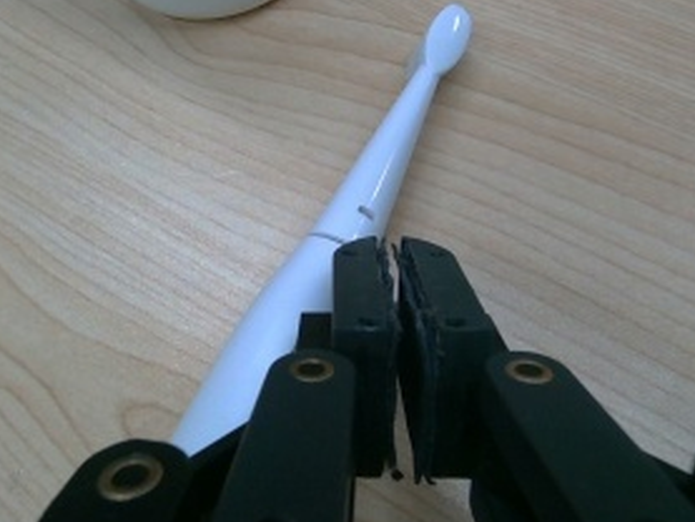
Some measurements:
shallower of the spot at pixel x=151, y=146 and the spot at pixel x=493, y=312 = spot at pixel x=493, y=312
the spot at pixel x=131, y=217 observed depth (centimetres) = 14.2
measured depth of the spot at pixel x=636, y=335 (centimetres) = 11.9
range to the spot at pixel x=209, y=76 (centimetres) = 16.0
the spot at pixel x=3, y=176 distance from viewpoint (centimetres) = 15.0
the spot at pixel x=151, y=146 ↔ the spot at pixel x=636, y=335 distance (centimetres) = 13.1
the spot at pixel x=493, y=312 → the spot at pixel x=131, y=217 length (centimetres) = 9.4
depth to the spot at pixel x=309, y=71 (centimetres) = 15.8
